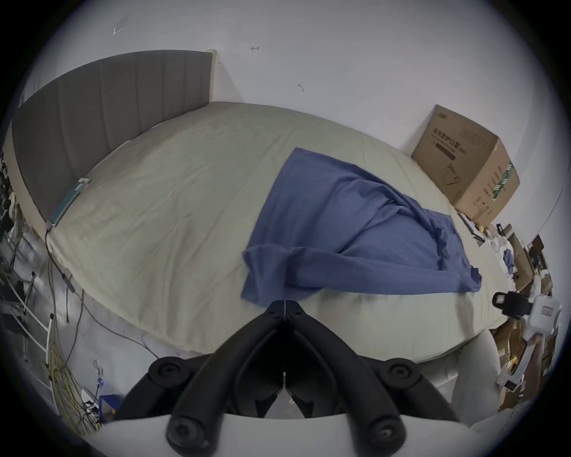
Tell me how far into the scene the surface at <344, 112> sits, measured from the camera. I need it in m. 0.877 m
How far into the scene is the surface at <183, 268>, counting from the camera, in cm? 17.5 cm
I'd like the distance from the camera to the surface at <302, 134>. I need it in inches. 22.2 in
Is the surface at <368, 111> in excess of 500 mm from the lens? yes
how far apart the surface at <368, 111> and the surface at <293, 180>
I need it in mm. 990 mm
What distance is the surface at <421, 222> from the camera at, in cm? 34.1 cm
